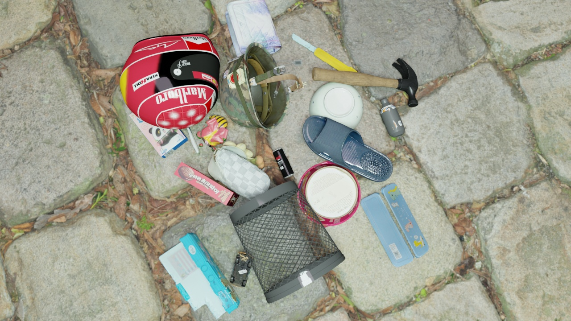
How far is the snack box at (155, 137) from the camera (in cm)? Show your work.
Opposite edges: (132, 113), (166, 157)
Physical span ≈ 15.6 cm
Apparent span = √((166 - 132)² + (157 - 113)²) = 56 px
Focal length ≈ 410 px
Depth = focal length × physical span / apparent span = 410 × 15.6 / 56 = 114.2 cm
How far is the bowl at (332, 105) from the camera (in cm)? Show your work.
Opposite edges: (311, 98), (362, 114)
Physical span ≈ 14.8 cm
Apparent span = √((362 - 311)² + (114 - 98)²) = 53 px
Depth = focal length × physical span / apparent span = 410 × 14.8 / 53 = 114.5 cm
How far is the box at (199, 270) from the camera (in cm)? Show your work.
Opposite edges: (180, 238), (230, 312)
Physical span ≈ 23.2 cm
Apparent span = √((230 - 180)² + (312 - 238)²) = 89 px
Depth = focal length × physical span / apparent span = 410 × 23.2 / 89 = 106.9 cm
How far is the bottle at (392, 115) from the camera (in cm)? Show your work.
Opposite edges: (383, 98), (398, 136)
Physical span ≈ 11.4 cm
Apparent span = √((398 - 383)² + (136 - 98)²) = 41 px
Depth = focal length × physical span / apparent span = 410 × 11.4 / 41 = 114.0 cm
